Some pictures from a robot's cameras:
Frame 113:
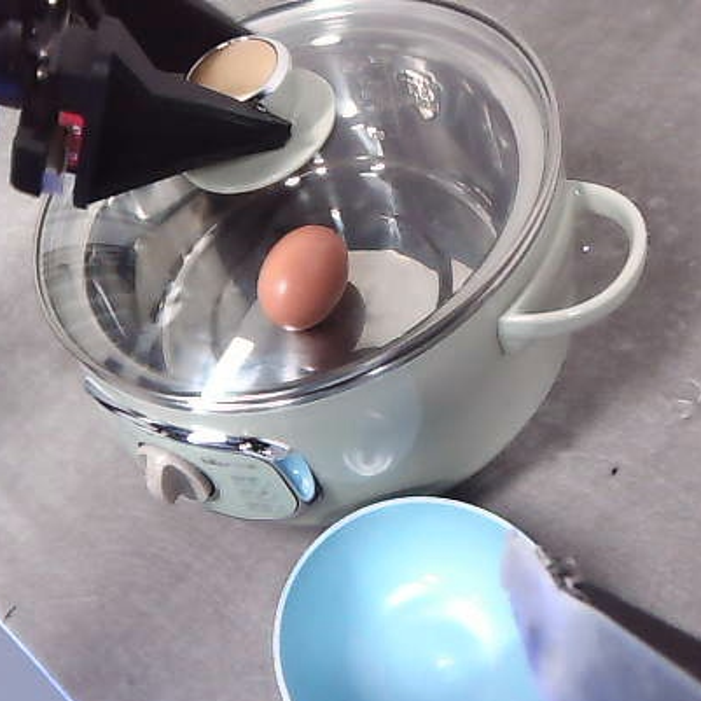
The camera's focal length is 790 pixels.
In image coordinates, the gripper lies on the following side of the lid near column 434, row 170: left.
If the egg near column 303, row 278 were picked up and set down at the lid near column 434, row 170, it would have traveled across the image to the right.
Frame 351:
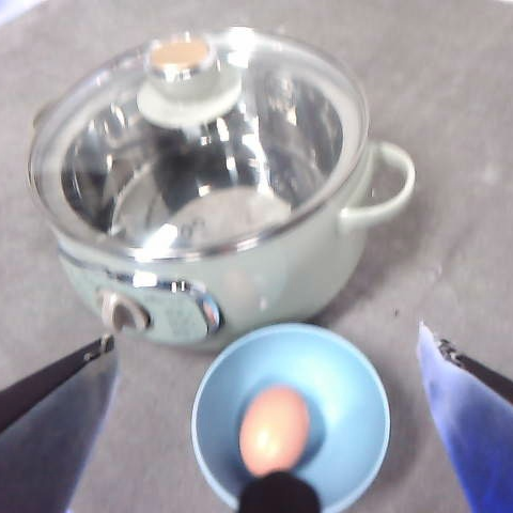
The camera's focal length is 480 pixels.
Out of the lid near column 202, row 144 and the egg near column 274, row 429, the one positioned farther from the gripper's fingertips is the lid.
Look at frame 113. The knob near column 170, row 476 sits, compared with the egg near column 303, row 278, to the left in the photo.
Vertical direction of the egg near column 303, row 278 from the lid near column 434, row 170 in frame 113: down
